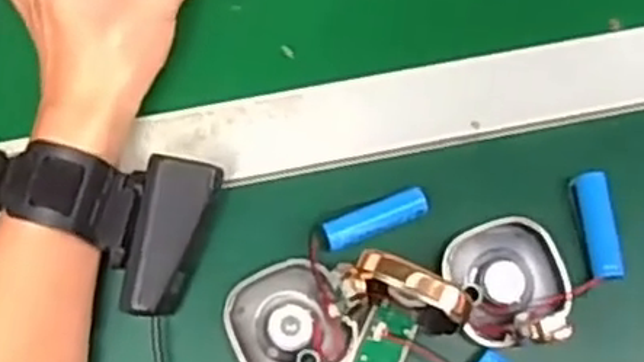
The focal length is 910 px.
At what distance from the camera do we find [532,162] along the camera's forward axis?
1.468 ft

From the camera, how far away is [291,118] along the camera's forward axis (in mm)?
443

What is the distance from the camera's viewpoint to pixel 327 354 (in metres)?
0.41

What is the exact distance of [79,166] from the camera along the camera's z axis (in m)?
0.38

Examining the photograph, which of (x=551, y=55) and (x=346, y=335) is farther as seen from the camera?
(x=551, y=55)

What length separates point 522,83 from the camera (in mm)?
449

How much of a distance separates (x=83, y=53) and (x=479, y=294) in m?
0.21

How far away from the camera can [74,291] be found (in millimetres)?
380

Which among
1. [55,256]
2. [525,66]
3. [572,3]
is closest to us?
[55,256]

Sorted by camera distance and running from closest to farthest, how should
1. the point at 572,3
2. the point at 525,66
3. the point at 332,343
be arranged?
the point at 332,343, the point at 525,66, the point at 572,3

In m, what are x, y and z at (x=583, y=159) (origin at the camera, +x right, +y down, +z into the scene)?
(0.127, -0.011, 0.446)

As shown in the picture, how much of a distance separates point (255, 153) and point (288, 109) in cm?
2.8

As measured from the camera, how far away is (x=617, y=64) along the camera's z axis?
45.3 centimetres

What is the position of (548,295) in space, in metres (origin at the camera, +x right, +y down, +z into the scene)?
(0.104, 0.053, 0.424)

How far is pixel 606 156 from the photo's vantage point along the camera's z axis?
1.468 ft

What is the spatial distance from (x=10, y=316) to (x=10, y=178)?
57mm

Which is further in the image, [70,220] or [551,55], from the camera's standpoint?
[551,55]

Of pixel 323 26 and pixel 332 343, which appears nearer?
pixel 332 343

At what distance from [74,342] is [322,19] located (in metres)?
0.37

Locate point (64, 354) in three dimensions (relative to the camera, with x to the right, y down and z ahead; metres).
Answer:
(-0.106, 0.071, 0.373)

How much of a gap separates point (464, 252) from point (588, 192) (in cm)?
6.5

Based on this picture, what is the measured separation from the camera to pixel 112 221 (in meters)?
0.39

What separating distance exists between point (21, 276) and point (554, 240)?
0.24 metres
